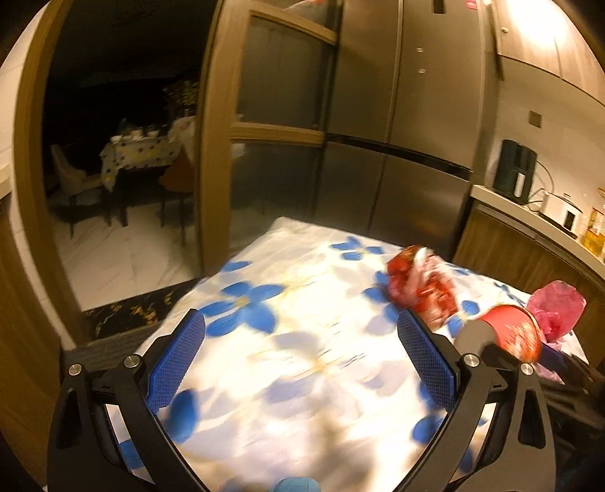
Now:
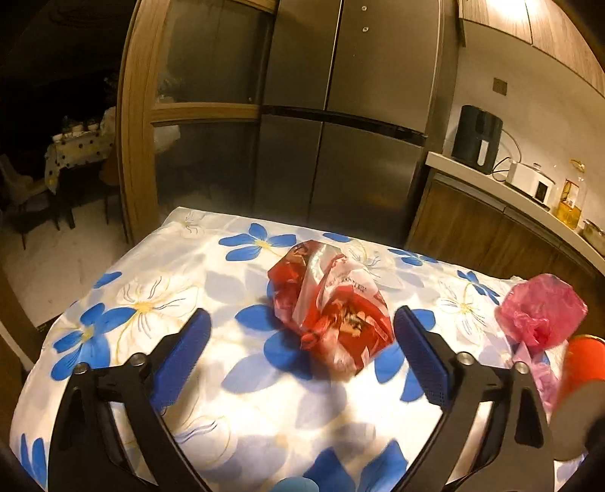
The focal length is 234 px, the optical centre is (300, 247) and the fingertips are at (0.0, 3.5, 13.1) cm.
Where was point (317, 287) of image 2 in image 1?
[421, 271]
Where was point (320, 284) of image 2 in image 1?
[421, 271]
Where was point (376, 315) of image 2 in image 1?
[449, 294]
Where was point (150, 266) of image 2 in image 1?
[281, 258]
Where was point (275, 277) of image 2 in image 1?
[390, 267]
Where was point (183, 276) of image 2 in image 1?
[314, 266]
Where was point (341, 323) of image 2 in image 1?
[434, 293]
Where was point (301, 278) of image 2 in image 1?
[408, 268]
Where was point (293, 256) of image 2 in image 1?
[403, 254]
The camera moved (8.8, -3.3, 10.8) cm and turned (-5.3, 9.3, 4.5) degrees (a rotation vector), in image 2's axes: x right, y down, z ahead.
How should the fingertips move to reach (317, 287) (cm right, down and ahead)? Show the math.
Match in image 1: (421, 271)
Lens distortion: too large to triangulate
Depth ≈ 15.5 cm
Right of the camera = (x − centre x) × depth / focal length = (317 − 300) × 15.5 / 234 = 1.1 cm
Down from the camera = (y − centre y) × depth / focal length = (287 − 247) × 15.5 / 234 = 2.6 cm
Offset = (right, down, depth) − fingertips = (1.1, 2.6, 15.5) − (0.0, 3.5, 13.1) = (1.1, -0.9, 2.4) cm
Is that point where the fingertips would close? no
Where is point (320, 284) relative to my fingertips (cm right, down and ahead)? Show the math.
Match in image 1: (421, 271)
Lens distortion: too large to triangulate
Depth ≈ 15.5 cm
Right of the camera = (x − centre x) × depth / focal length = (320 − 300) × 15.5 / 234 = 1.3 cm
Down from the camera = (y − centre y) × depth / focal length = (284 − 247) × 15.5 / 234 = 2.5 cm
Offset = (right, down, depth) − fingertips = (1.3, 2.5, 15.5) − (0.0, 3.5, 13.1) = (1.3, -1.0, 2.4) cm
Is that point where the fingertips would close? no
